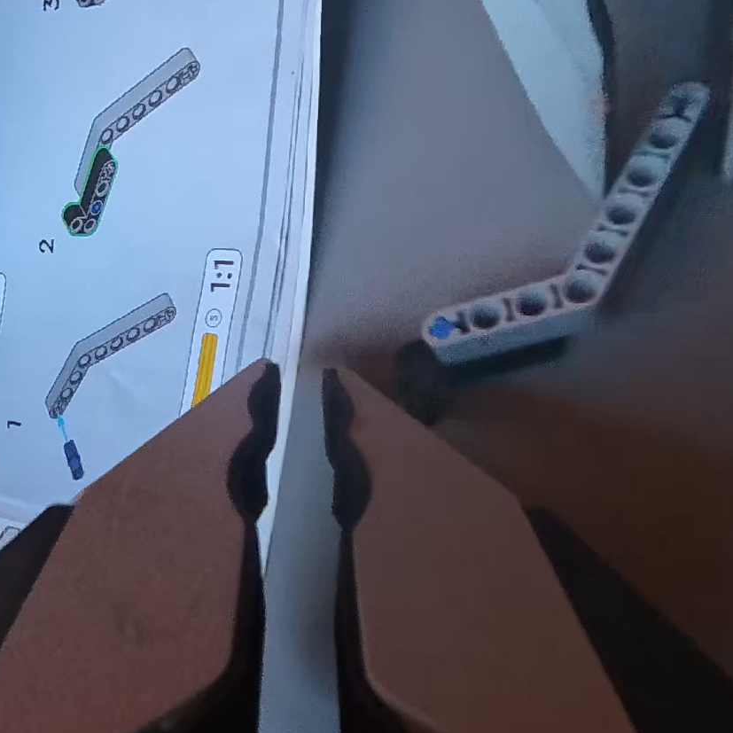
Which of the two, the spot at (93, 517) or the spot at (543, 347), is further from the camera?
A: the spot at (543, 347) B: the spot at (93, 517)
A
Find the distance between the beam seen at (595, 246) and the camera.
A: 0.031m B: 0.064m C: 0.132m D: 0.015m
C
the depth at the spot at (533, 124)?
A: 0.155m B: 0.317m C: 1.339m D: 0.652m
A
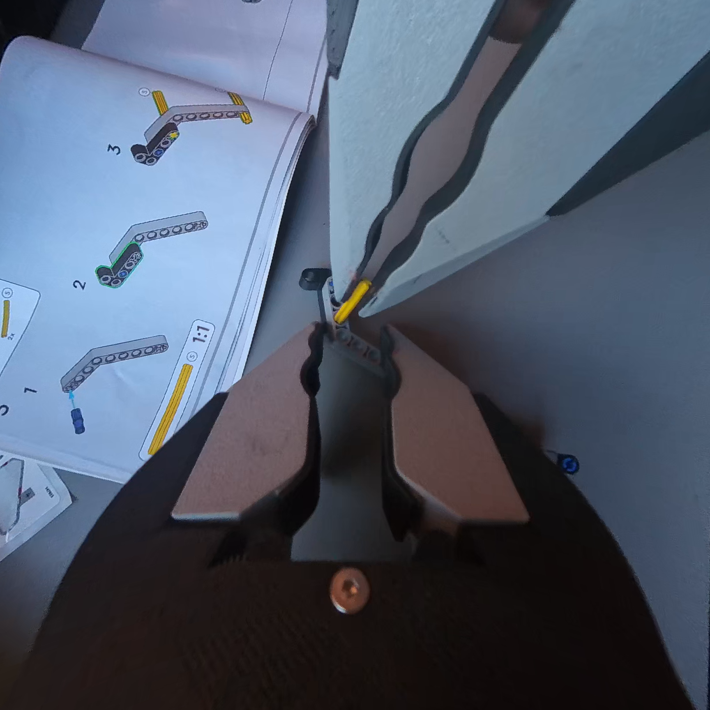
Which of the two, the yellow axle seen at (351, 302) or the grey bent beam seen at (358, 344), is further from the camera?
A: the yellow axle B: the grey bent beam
B
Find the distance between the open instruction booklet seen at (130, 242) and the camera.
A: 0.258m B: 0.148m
B
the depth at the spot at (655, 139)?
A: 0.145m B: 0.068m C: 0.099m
B
